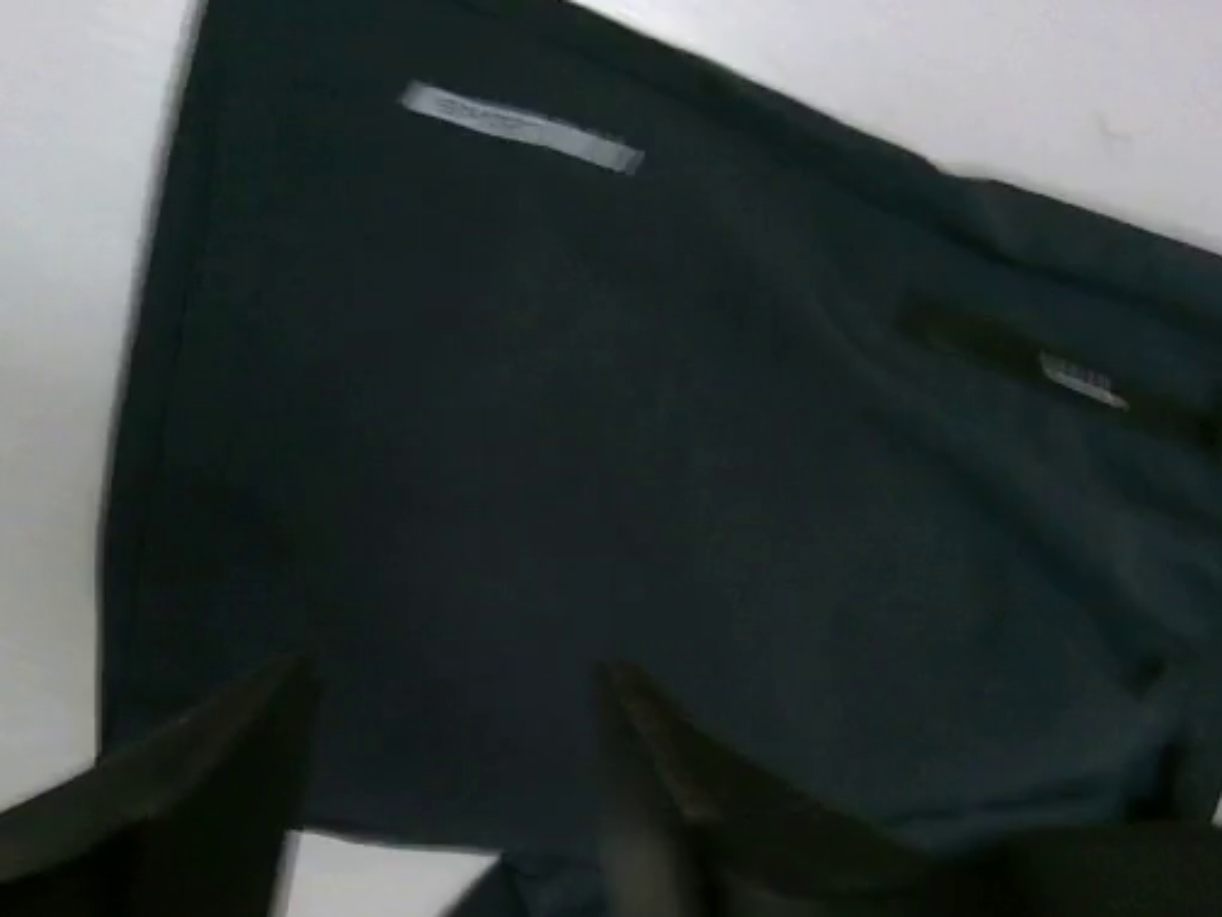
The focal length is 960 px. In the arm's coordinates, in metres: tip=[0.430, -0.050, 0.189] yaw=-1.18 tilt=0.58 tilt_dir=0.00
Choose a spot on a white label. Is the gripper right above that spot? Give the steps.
White label: pixel (507, 124)
Where the gripper would land: (341, 442)
Error right in the image: about 0.053 m
Error up in the image: about 0.093 m
Image right, in the arm's axes = (cos(yaw), sin(yaw)) = (cos(-1.18), sin(-1.18)) = (0.381, -0.925)
Image up, in the arm's axes = (-sin(yaw), cos(yaw)) = (0.925, 0.381)
Move = error right * image right + error up * image up = 0.053 * (0.381, -0.925) + 0.093 * (0.925, 0.381) = (0.106, -0.014) m
Target = tip + move = (0.430, -0.050) + (0.106, -0.014) = (0.536, -0.064) m
Length of the move = sqrt(0.106^2 + (-0.014)^2) = 0.107 m
Lined up (within 0.02 m)? 0.107 >= 0.02, so no
